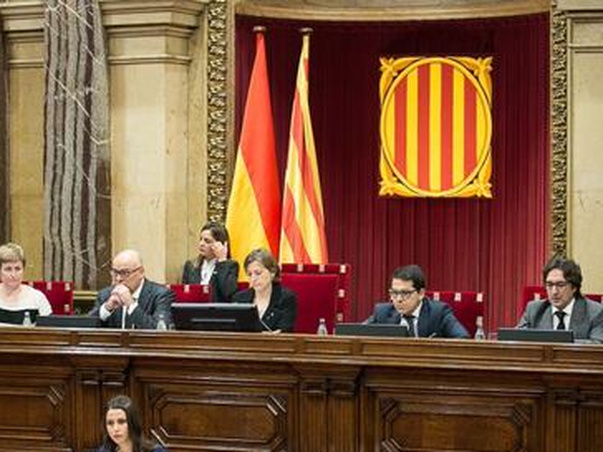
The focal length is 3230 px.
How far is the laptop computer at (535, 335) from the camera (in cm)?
1280.4
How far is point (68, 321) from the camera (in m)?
14.315
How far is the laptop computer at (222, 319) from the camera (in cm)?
1377.3
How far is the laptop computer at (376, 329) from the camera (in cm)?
1331.9
